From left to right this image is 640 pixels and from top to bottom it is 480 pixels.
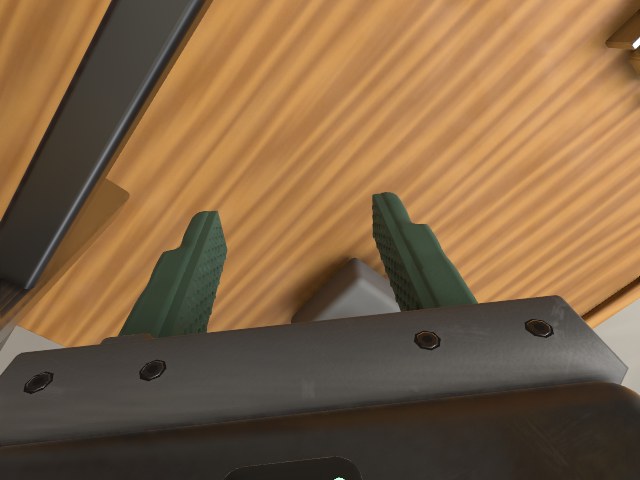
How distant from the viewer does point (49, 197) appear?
0.164 m

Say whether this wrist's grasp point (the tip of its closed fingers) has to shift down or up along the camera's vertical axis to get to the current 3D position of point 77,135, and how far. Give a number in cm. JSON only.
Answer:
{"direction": "up", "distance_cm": 3.4}

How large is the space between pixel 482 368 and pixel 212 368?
4.7 cm

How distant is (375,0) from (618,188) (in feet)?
1.062

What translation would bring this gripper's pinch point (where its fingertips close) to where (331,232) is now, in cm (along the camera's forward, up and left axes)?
(26.1, 0.1, -2.2)

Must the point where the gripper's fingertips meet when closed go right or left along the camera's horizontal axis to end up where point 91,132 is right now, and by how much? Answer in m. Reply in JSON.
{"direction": "left", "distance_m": 0.081}

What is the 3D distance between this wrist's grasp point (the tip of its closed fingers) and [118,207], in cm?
17.9

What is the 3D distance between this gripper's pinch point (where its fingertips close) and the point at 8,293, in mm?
141

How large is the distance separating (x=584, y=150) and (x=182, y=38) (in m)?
0.406

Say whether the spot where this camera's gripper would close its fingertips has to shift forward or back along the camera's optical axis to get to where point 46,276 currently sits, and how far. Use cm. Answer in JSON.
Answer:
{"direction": "forward", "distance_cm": 3.7}

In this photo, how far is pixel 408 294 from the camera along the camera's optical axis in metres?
0.111

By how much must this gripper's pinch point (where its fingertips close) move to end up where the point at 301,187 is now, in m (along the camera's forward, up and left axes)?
(0.234, 0.047, 0.010)

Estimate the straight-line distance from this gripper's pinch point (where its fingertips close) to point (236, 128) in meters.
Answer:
0.235

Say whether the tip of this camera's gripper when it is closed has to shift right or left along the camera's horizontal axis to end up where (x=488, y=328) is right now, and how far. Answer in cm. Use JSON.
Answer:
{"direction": "right", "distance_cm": 4.1}

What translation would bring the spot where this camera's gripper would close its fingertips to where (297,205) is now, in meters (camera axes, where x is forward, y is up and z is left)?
(0.243, 0.029, 0.014)

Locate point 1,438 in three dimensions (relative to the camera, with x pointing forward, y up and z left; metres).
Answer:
(0.061, -0.031, 0.050)

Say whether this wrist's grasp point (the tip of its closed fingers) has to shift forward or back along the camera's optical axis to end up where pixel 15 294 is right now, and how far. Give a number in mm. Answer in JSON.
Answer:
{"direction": "forward", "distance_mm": 19}

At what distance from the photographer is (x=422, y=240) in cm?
12.3

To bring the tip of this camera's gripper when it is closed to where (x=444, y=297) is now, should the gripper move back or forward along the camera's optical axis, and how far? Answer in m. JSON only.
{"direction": "back", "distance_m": 0.065}

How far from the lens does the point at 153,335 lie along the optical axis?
96mm
